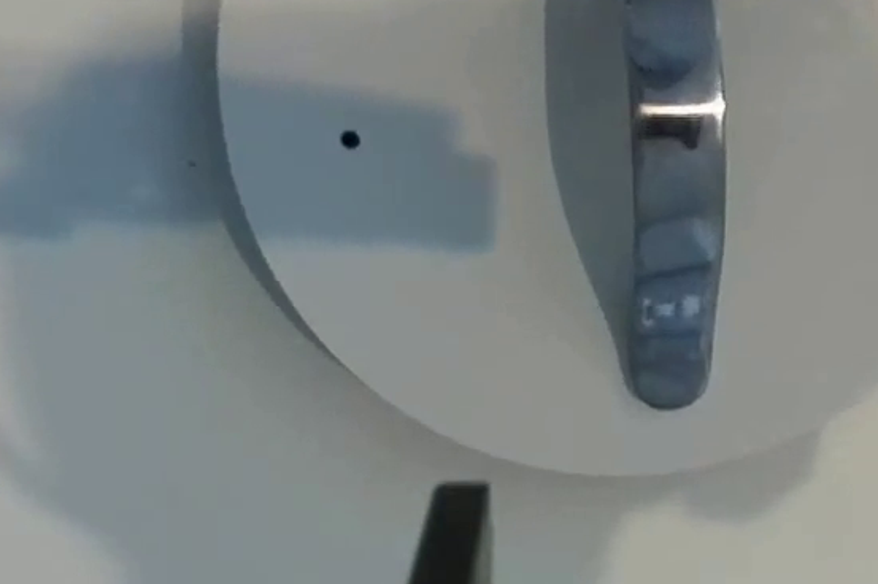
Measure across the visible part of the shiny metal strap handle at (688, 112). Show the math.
True span ≈ 2.1 cm
Edge pixels: (633, 116), (725, 110)
Span in pixels = √((725 - 633)² + (116 - 110)²) = 92 px
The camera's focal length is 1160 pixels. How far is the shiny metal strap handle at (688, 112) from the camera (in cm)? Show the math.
Depth = focal length × true span / span in pixels = 1160 × 2.1 / 92 = 26.5 cm
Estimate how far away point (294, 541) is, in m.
0.342
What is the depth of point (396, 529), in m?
0.345
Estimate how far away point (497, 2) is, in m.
0.273
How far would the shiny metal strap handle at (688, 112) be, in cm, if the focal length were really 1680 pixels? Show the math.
Depth = focal length × true span / span in pixels = 1680 × 2.1 / 92 = 38.3 cm
